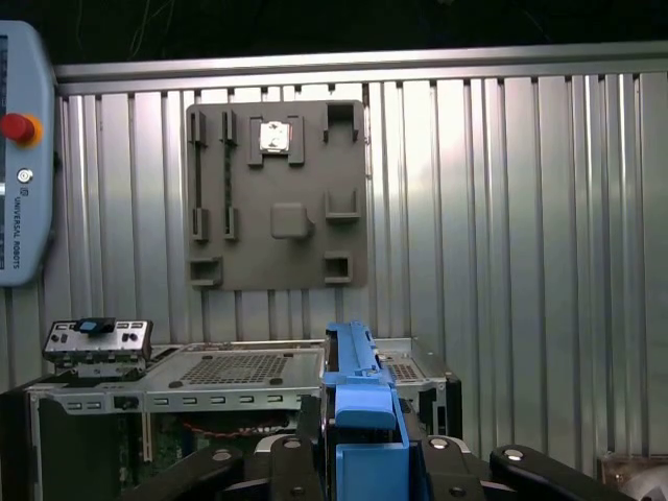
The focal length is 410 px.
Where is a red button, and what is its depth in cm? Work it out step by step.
Position in the image: (17, 127)
Endpoints: (17, 114), (17, 142)
Size in the image = 142 - 114 = 28 px
True size ≈ 3.0 cm
Depth = focal length · true size / size in the image = 410 · 3.0 / 28 = 43.9 cm
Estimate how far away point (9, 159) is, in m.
0.45
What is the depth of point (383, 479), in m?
0.11
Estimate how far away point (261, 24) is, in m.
1.33
